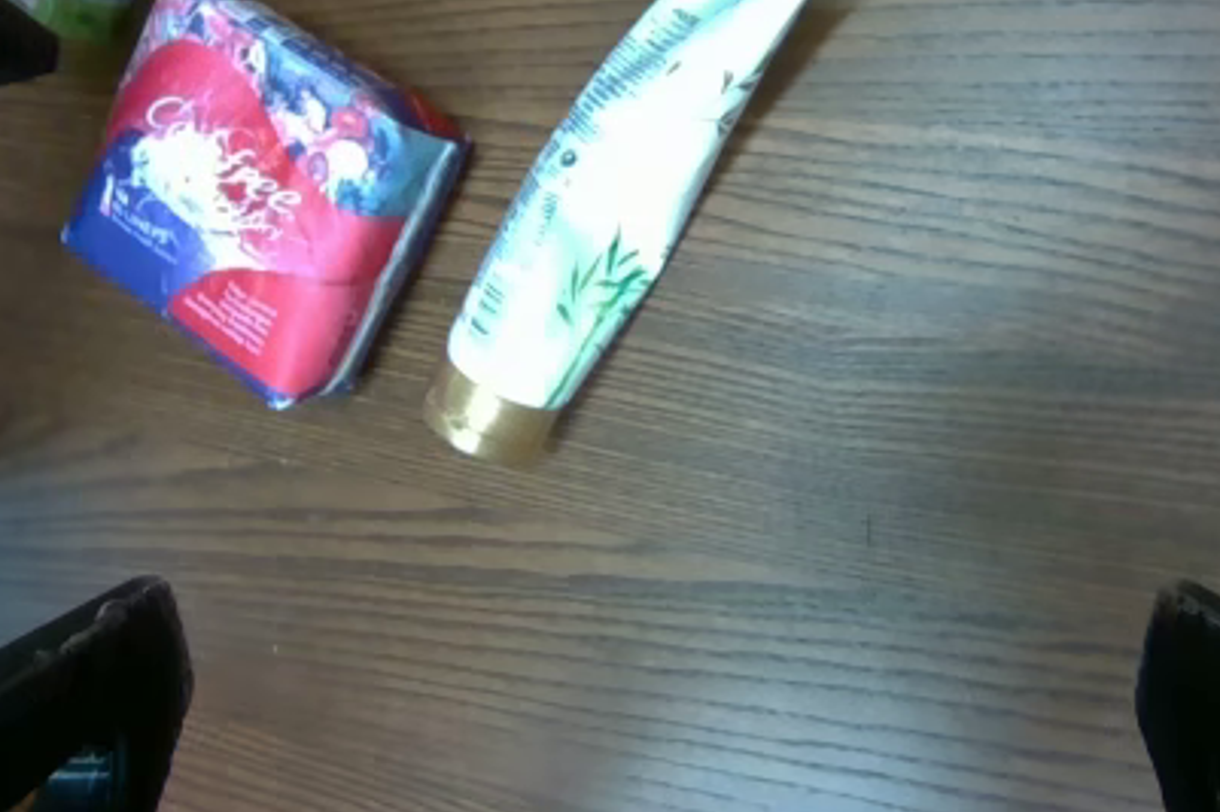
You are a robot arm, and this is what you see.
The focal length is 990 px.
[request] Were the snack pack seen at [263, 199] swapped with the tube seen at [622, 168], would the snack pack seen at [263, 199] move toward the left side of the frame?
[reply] no
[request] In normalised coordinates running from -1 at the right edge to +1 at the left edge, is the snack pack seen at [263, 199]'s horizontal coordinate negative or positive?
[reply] positive
